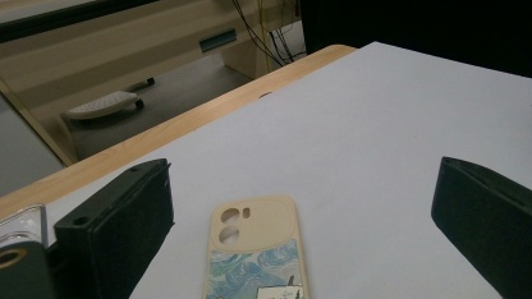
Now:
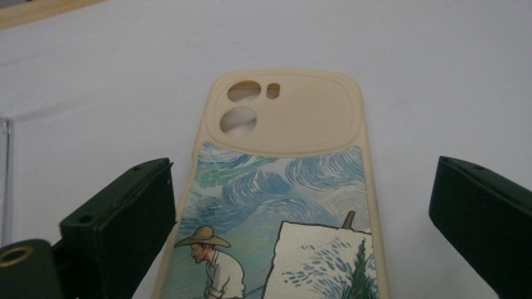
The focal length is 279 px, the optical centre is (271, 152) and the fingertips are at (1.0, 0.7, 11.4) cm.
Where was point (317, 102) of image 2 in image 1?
[271, 216]
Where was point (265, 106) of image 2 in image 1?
[242, 223]
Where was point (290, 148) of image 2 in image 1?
[258, 246]
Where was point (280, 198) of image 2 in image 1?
[256, 275]
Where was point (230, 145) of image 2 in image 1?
[226, 249]
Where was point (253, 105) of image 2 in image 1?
[236, 223]
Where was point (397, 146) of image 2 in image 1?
[319, 232]
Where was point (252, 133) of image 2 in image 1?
[237, 241]
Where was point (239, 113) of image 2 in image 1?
[229, 229]
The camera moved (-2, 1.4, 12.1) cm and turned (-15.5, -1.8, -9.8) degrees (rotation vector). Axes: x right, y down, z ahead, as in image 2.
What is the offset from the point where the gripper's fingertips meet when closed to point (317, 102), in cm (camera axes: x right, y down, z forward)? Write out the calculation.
Match in image 1: (271, 216)
Lens distortion: small
With the camera's turn undone = (271, 216) rotated by (15.5, 1.8, 9.8) degrees = (275, 140)
Parallax in x = 275 - 317 = -42 px
Pixels from centre = 275 - 271 = 4 px
Depth = (focal length * move right - pixels from centre * move ahead) / parallax = (279 * (-2) - 4 * 12.1) / (-42) = (-558 - 48.4) / (-42) = -606.4 / (-42) = 14.4 cm
Right of the camera = (x - centre x) * depth / focal length = (317 - 271) * 14.4 / 279 = 2.4 cm
Down from the camera = (y - centre y) * depth / focal length = (102 - 152) * 14.4 / 279 = -2.6 cm
From the fingertips = (right, down, depth) - fingertips = (2.4, -2.6, 14.4) - (1.0, 0.7, 11.4) = (1.4, -3.3, 3.0) cm
Between the fingers? no
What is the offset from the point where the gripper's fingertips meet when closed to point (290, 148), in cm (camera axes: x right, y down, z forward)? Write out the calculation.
Match in image 1: (258, 246)
Lens distortion: small
With the camera's turn undone = (258, 246) rotated by (15.5, 1.8, 9.8) degrees = (258, 165)
Parallax in x = 258 - 290 = -32 px
Pixels from centre = 258 - 271 = -13 px
Depth = (focal length * move right - pixels from centre * move ahead) / parallax = (279 * (-2) - (-13) * 12.1) / (-32) = (-558 - (-157.3)) / (-32) = -400.7 / (-32) = 12.5 cm
Right of the camera = (x - centre x) * depth / focal length = (290 - 271) * 12.5 / 279 = 0.9 cm
Down from the camera = (y - centre y) * depth / focal length = (148 - 152) * 12.5 / 279 = -0.2 cm
From the fingertips = (right, down, depth) - fingertips = (0.9, -0.2, 12.5) - (1.0, 0.7, 11.4) = (-0.1, -0.9, 1.1) cm
Between the fingers? maybe
